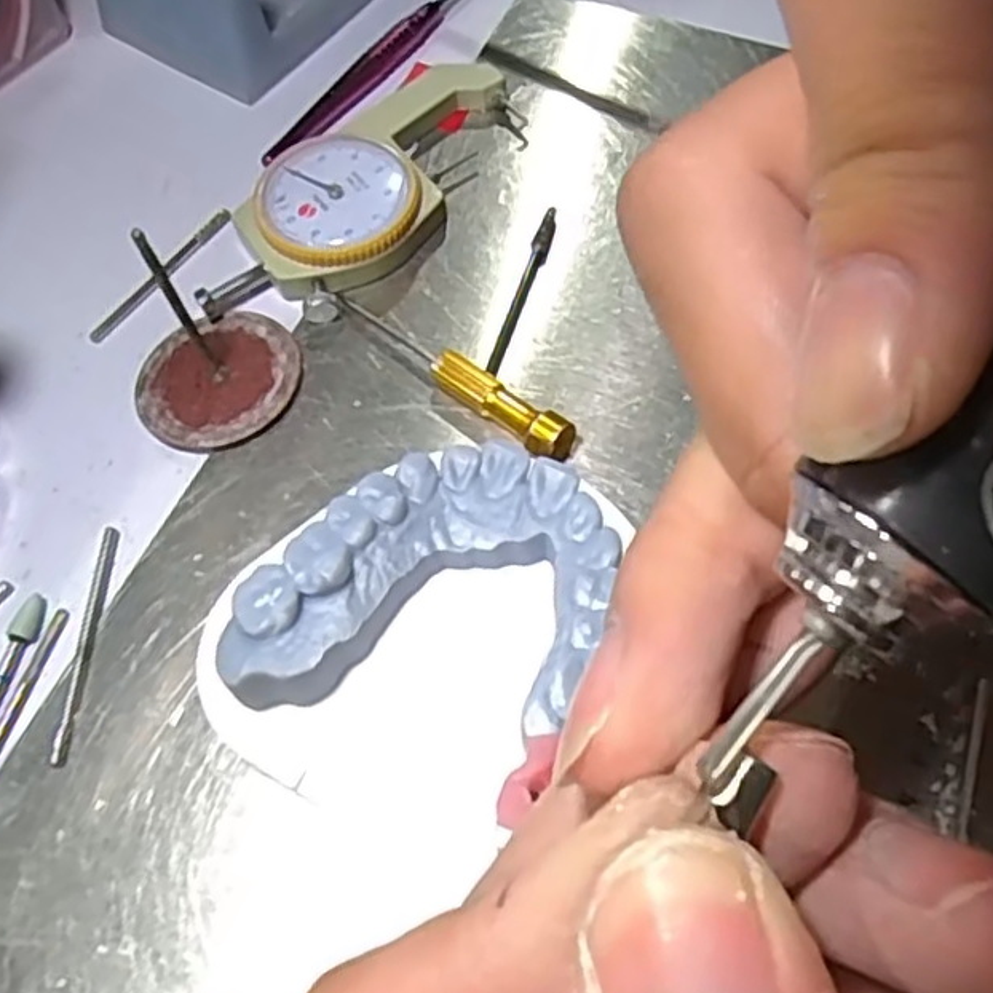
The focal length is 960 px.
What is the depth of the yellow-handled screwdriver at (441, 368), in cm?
19.9
